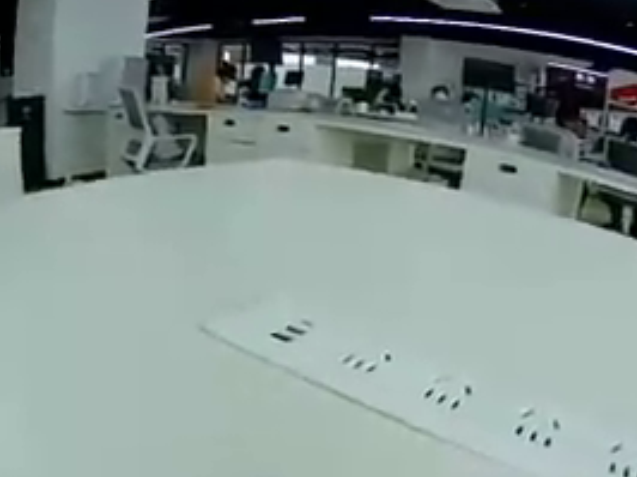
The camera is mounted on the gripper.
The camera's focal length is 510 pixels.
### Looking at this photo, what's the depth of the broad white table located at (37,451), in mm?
156 mm, roughly.

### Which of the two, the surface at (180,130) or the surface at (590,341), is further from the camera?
My answer is the surface at (180,130).

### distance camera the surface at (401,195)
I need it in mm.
About 753 mm.

